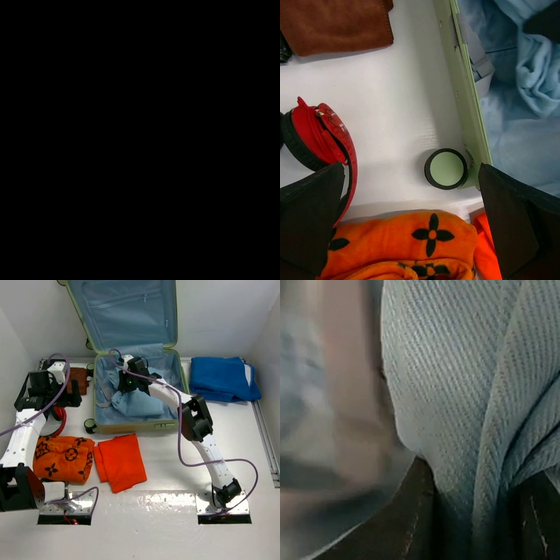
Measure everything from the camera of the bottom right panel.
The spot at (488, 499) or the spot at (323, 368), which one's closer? The spot at (488, 499)
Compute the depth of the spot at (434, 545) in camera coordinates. 4.8 inches
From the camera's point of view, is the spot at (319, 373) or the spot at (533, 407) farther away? The spot at (319, 373)
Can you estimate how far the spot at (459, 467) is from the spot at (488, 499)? 0.4 inches
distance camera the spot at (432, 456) 5.1 inches
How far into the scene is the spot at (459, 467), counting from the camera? 4.9 inches
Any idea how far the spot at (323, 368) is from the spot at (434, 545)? 3.0 inches
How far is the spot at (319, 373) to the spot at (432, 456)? 2.5 inches
